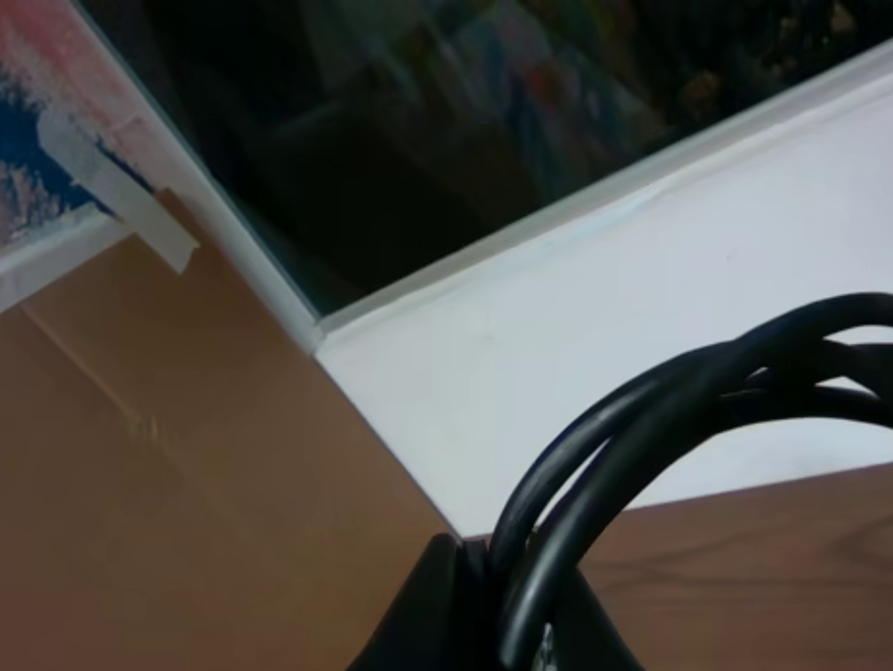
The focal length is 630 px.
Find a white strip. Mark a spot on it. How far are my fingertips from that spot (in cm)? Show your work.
Where the fingertips would meet: pixel (492, 572), depth ≈ 9.5 cm
White strip: pixel (12, 273), depth ≈ 56.1 cm
Forward = object depth - fingertip depth = 56.1 - 9.5 = 46.6 cm
Right of the fingertips ≈ -43.9 cm
Down from the fingertips ≈ -10.3 cm
Total distance = √(forward² + right² + down²) = √(46.6² + (-43.9)² + (-10.3)²) = 64.8 cm
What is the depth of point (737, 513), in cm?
68.9
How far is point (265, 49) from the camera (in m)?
0.659
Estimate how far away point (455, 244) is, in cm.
71.5
